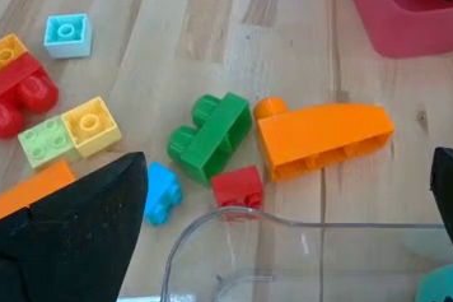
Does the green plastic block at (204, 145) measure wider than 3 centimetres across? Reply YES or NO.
YES
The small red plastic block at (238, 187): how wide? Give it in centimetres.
3.2
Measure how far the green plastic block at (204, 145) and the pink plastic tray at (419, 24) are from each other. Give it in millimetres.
193
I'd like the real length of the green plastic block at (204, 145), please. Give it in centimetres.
6.6
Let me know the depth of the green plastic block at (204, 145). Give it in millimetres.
289
